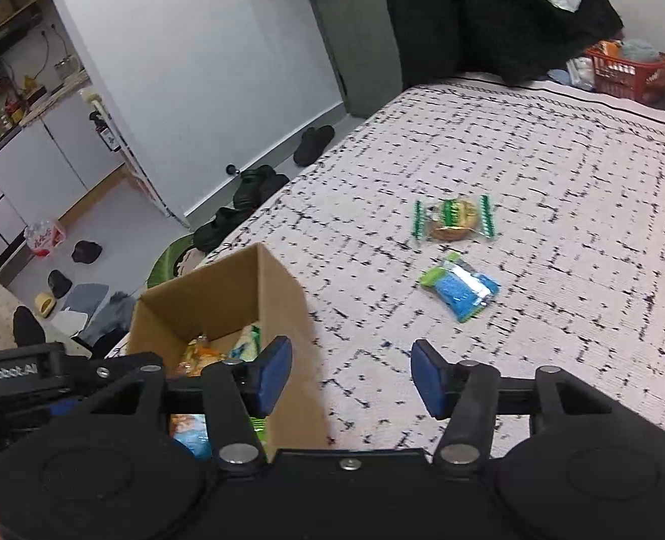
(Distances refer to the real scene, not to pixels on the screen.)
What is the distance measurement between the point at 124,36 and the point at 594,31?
4.351 ft

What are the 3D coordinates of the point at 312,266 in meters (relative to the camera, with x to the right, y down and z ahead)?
(-0.022, -0.004, 0.421)

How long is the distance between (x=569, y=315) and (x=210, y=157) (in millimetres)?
1365

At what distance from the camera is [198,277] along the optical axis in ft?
1.099

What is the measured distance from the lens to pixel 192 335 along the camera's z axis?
1.254 ft

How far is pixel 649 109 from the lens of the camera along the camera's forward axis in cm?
37.3

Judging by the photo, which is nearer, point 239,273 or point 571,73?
point 239,273

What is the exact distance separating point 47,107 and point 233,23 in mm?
1449

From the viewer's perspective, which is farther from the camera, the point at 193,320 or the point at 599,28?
the point at 599,28

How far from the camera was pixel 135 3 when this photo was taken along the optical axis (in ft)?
2.919

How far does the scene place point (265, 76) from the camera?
1351mm

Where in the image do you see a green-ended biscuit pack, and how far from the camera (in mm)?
(454, 220), 366 mm

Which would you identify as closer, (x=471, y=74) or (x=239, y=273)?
(x=239, y=273)

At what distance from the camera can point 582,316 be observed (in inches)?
10.16

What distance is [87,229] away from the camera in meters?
1.853

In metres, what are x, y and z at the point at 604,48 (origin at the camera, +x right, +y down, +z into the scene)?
(0.469, -0.383, 0.436)

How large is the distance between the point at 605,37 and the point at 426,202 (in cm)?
58.4

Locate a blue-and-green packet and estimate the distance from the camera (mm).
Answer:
(464, 291), 312 mm

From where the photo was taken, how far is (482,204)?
37.7 cm
